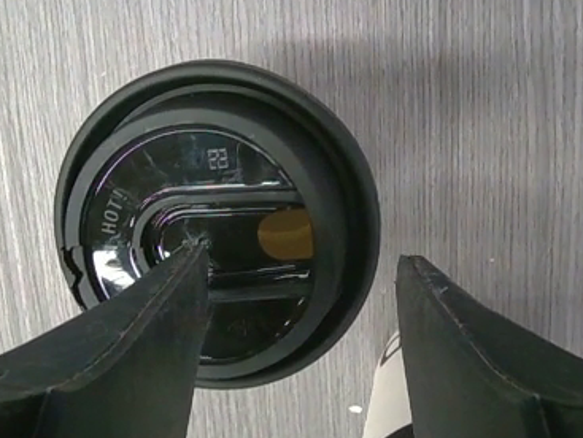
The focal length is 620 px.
**Say the depth of the black lid at pixel 231,191. In cm, please. Number only.**
15.0

**How far away does the point at 42,191 sit from the point where this was shot (cm)? Number only.**
29.1

**How far is it from the black lid at pixel 231,191 over to the point at 270,326 (cm)? Number only.**
3.6

**What distance is there between the point at 240,437 and the point at 42,191 (cm)? Number only.**
15.2

